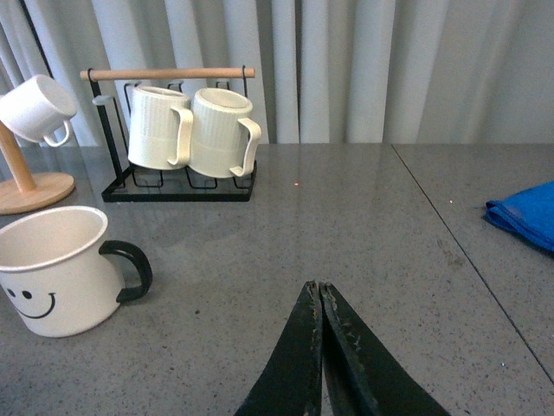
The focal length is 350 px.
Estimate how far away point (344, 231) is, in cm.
44.7
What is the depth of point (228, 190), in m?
0.548
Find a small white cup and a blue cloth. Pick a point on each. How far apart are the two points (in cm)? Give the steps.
Small white cup: at (37, 107), depth ≈ 45.7 cm
Blue cloth: at (525, 212), depth ≈ 42.6 cm
Gap in the image plane ≈ 64.7 cm
Depth gap = 45.7 − 42.6 = 3.1 cm
Total distance = √(gap in the image plane² + depth gap²) = √(64.7² + 3.1²) = 64.8 cm
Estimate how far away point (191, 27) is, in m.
0.613
